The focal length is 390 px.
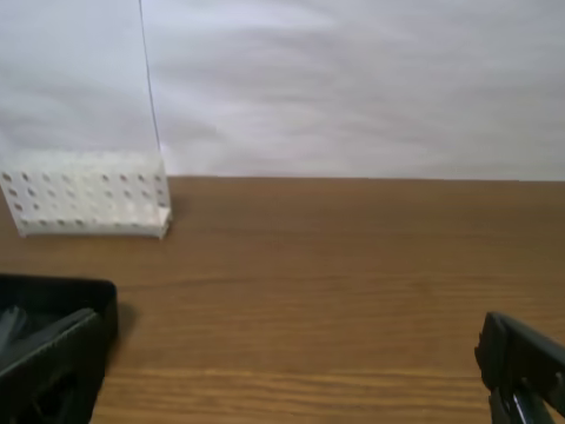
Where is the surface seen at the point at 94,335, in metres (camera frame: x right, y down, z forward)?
(-0.046, 0.030, 0.095)

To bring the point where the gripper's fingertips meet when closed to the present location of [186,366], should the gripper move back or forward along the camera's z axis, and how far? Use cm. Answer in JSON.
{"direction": "forward", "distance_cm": 21.3}

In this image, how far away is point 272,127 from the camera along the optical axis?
60.9cm

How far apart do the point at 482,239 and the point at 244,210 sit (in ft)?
1.038

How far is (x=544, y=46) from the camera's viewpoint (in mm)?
545

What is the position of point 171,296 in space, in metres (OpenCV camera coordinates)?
(-0.111, 0.084, 0.387)

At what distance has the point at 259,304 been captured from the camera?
0.377 metres

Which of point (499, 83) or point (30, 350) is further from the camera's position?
point (499, 83)

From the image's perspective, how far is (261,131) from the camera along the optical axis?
0.611m

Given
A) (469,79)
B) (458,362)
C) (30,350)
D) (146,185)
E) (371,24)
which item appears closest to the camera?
(30,350)

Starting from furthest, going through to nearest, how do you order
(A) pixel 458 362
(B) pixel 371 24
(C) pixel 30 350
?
(B) pixel 371 24
(A) pixel 458 362
(C) pixel 30 350

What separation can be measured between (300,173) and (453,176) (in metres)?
0.260

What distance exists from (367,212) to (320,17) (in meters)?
0.278

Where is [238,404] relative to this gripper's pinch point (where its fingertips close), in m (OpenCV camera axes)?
(-0.035, 0.110, 0.183)

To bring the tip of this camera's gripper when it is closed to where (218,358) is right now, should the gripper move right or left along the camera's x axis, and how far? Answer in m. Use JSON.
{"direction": "left", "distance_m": 0.056}

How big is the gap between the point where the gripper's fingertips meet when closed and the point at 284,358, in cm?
23.8

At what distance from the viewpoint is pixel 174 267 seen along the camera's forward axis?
42.9 cm

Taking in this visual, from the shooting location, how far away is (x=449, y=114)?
1.954 ft

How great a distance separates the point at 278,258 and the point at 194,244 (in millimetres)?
105

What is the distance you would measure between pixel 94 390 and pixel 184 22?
545 millimetres

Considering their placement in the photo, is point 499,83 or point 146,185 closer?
point 146,185

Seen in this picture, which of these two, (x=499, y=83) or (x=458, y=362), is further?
(x=499, y=83)

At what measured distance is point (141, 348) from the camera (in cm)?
33.0

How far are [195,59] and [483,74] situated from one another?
16.67 inches

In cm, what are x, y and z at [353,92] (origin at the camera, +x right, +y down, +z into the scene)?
(10.8, -18.0, 58.1)

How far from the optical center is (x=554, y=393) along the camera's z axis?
68mm

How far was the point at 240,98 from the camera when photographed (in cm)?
58.7
